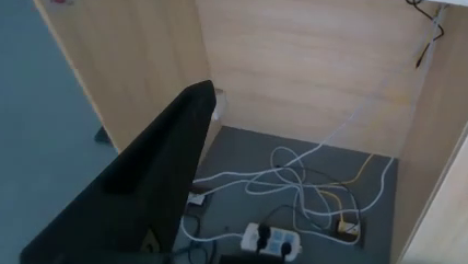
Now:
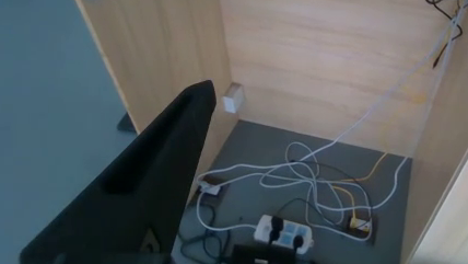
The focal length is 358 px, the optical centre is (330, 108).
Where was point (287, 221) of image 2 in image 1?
[274, 229]
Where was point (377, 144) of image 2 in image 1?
[363, 145]
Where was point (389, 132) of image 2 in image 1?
[375, 133]
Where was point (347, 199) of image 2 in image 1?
[334, 203]
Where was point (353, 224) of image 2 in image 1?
[342, 227]
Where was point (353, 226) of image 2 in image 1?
[342, 230]
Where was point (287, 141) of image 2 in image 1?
[271, 146]
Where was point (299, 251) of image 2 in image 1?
[287, 258]
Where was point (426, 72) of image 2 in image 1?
[409, 73]
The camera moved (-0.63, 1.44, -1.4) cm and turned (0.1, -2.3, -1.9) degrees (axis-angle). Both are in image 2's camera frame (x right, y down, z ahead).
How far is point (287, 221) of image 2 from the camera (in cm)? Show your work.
Match in image 1: (274, 229)
Lens distortion: small
With the camera's turn undone = (274, 229) rotated by (-0.1, 2.3, 1.9) degrees = (285, 227)
Disparity in y = 227 - 221 = 6 px, too small to triangulate
Depth ≈ 116.3 cm
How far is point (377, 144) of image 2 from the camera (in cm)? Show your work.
Match in image 1: (363, 145)
Lens distortion: small
With the camera's turn undone = (363, 145) rotated by (-0.1, 2.3, 1.9) degrees = (376, 147)
Disparity in y = 147 - 144 = 3 px, too small to triangulate
Depth ≈ 135.8 cm
